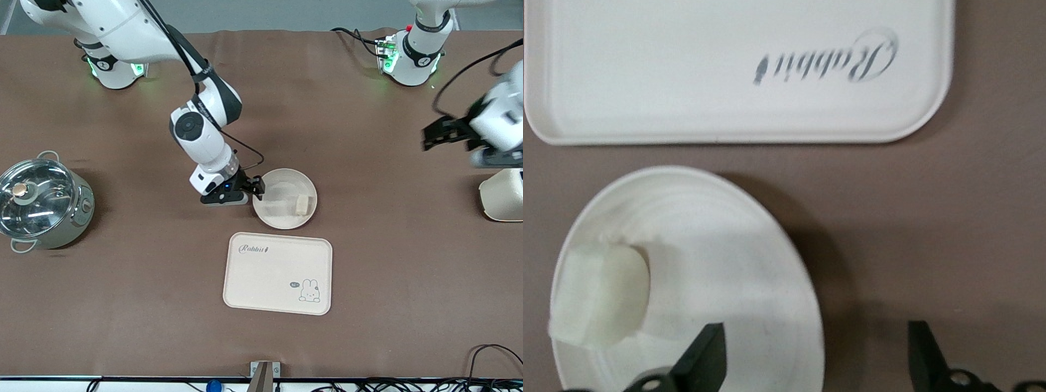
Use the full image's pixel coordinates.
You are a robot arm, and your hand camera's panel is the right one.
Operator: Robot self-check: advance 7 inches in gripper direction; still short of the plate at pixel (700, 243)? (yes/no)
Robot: No.
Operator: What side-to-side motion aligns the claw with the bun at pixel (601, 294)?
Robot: Left by 5.3 inches.
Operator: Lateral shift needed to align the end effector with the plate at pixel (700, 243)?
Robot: Left by 3.1 inches.
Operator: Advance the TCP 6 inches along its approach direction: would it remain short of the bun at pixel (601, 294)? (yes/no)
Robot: No.
